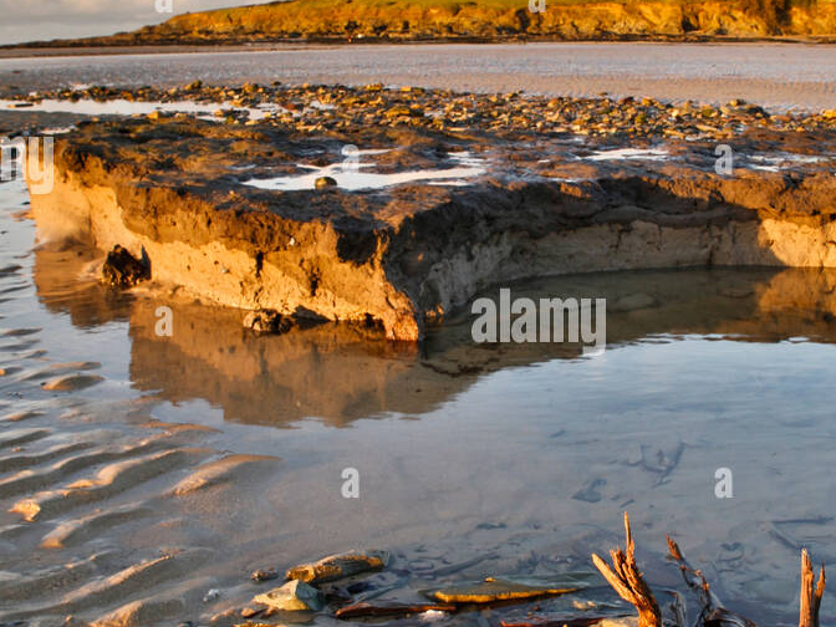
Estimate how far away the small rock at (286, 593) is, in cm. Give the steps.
Endpoints: (251, 600), (321, 598)
Real span ≈ 34.4 cm
Span in the image = sqrt((321 - 251)^2 + (600 - 598)^2) = 70 px
Focal length ≈ 940 px
Distance = focal length * real span / span in the image = 940 * 34.4 / 70 = 461.9 cm
